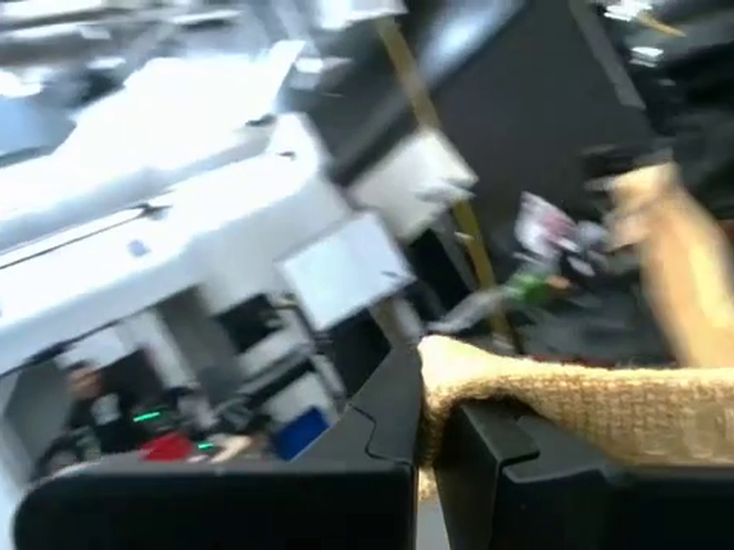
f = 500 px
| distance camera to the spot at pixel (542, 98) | 2.96 m |
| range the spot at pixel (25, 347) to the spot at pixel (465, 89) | 3.29 m |
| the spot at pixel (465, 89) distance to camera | 3.24 m |
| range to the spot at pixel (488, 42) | 3.04 m |
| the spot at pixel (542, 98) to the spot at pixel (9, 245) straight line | 3.34 m |
